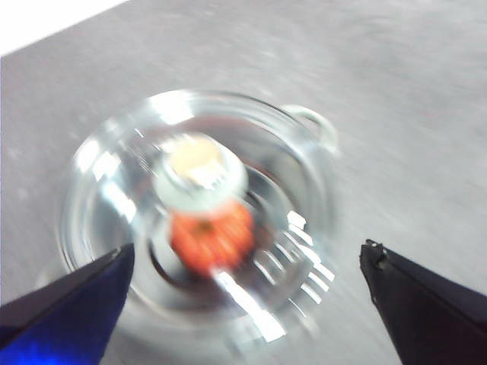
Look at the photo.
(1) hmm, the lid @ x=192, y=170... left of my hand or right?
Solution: left
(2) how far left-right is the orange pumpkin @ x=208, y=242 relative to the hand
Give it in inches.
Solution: 1.5 inches to the left
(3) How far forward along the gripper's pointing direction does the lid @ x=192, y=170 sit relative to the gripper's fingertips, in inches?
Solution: 5.0 inches
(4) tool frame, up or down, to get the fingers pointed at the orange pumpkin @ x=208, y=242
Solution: down
